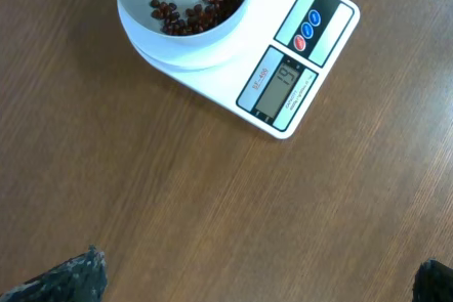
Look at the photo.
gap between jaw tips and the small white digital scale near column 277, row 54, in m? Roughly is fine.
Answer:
Roughly 0.26 metres.
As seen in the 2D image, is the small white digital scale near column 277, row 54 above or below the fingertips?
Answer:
Above.
